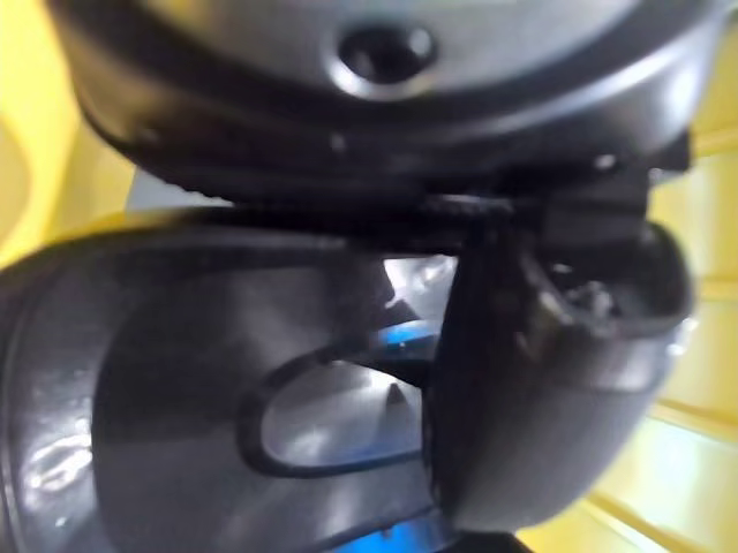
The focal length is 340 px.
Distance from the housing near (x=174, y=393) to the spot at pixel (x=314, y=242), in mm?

48 mm.

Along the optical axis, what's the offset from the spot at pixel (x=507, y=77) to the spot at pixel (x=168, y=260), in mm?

26 mm.

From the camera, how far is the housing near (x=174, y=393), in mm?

82 mm.

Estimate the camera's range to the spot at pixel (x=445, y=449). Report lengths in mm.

71 mm.

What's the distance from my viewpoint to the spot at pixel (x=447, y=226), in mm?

68 mm.

